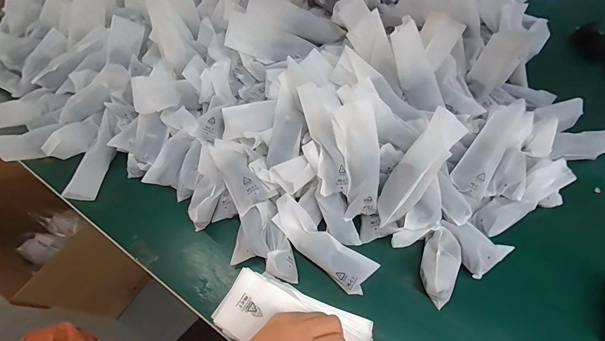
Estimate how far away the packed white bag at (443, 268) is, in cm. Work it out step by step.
Endpoints: (450, 231), (432, 302)
Actual size ≈ 8.8 cm
Size in the image = √((450 − 432)² + (302 − 231)²) = 73 px
Focal length ≈ 310 px
Depth = focal length × actual size / size in the image = 310 × 8.8 / 73 = 37.4 cm
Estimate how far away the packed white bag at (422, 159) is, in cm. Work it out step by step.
Endpoints: (457, 118), (380, 226)
Actual size ≈ 15.7 cm
Size in the image = √((457 − 380)² + (226 − 118)²) = 133 px
Depth = focal length × actual size / size in the image = 310 × 15.7 / 133 = 36.6 cm
